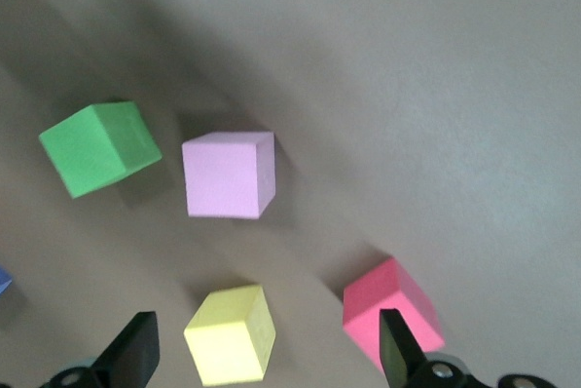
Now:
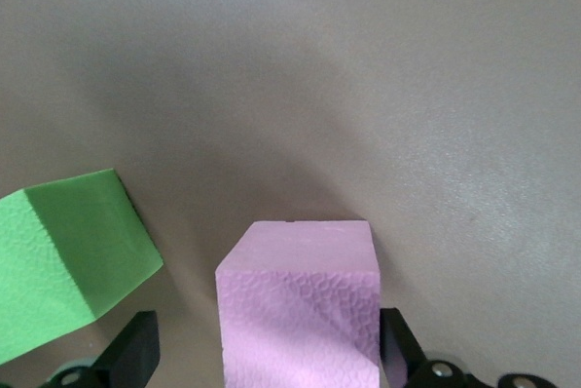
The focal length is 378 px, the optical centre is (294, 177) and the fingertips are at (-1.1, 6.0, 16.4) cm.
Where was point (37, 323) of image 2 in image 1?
[99, 172]
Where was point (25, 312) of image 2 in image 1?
[94, 167]
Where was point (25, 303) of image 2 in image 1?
[94, 162]
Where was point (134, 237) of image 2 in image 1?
[146, 140]
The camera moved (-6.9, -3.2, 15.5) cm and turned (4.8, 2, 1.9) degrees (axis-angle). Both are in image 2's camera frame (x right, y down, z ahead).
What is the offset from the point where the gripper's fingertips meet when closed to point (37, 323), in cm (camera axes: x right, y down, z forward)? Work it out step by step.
In image 1: (99, 172)
Lens distortion: small
With the camera's turn undone = (99, 172) rotated by (-4.8, -2, -1.9) degrees = (82, 211)
Parallax in y = 211 − 323 = -112 px
Pixels from centre = 211 − 177 = 34 px
Depth = (focal length × move down − pixels from centre × move ahead) / parallax = (378 × (-3.2) − 34 × 15.5) / (-112) = (-1209.6 − 527) / (-112) = -1736.6 / (-112) = 15.5 cm
Right of the camera ≈ -10.7 cm
Down from the camera ≈ 6.1 cm
Offset = (right, down, depth) − fingertips = (-10.7, 6.1, 15.5) − (-1.1, 6.0, 16.4) = (-9.6, 0.1, -0.9) cm
Between the fingers? no
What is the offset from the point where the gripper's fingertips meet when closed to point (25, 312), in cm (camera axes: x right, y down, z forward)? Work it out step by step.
In image 1: (94, 167)
Lens distortion: small
With the camera's turn undone = (94, 167) rotated by (-4.8, -2, -1.9) degrees = (77, 206)
Parallax in y = 206 − 312 = -106 px
Pixels from centre = 206 − 177 = 29 px
Depth = (focal length × move down − pixels from centre × move ahead) / parallax = (378 × (-3.2) − 29 × 15.5) / (-106) = (-1209.6 − 449.5) / (-106) = -1659.1 / (-106) = 15.7 cm
Right of the camera ≈ -11.3 cm
Down from the camera ≈ 5.7 cm
Offset = (right, down, depth) − fingertips = (-11.3, 5.7, 15.7) − (-1.1, 6.0, 16.4) = (-10.2, -0.3, -0.7) cm
Between the fingers? no
